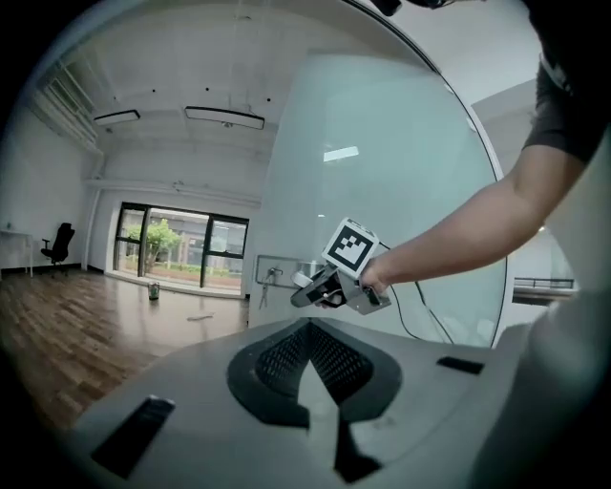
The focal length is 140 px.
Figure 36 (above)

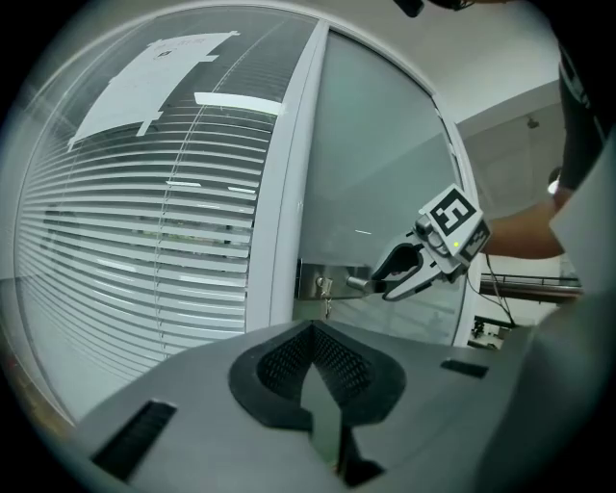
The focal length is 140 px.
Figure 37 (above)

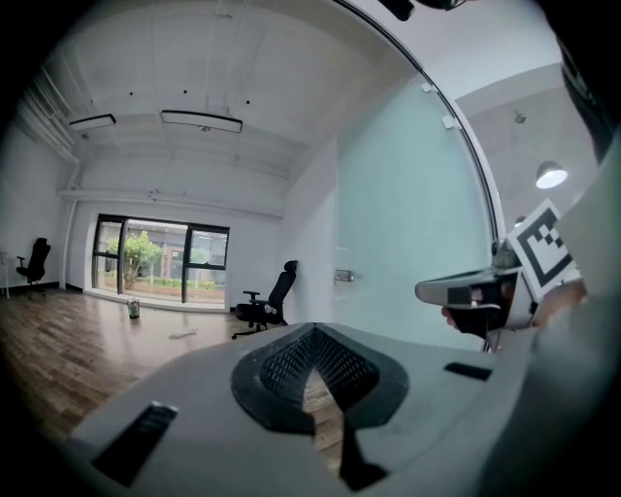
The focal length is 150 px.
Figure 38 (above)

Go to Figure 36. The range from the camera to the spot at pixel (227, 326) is 1.72 m.
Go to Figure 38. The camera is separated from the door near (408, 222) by 0.67 m.
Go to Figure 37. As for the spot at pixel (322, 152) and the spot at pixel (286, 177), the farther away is the spot at pixel (322, 152).
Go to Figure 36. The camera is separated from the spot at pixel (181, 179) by 2.43 m.
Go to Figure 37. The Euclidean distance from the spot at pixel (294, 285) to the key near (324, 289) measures 0.07 m.
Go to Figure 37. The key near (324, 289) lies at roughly 0.24 m from the camera.
